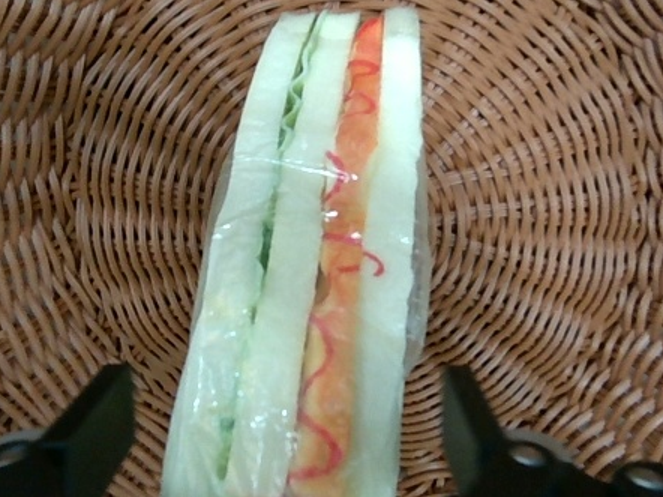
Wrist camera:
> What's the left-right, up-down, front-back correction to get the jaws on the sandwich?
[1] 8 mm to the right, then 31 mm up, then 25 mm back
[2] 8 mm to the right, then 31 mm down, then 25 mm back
[1] 8 mm to the right, then 31 mm up, then 25 mm back
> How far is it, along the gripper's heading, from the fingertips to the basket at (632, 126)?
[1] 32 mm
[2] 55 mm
[2] 55 mm
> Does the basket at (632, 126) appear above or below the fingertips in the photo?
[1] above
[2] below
[1] above
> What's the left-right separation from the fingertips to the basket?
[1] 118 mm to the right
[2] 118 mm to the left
[1] 118 mm to the right
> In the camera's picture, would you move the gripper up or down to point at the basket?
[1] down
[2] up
[2] up
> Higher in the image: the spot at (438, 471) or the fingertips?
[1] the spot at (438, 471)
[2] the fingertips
[2] the fingertips
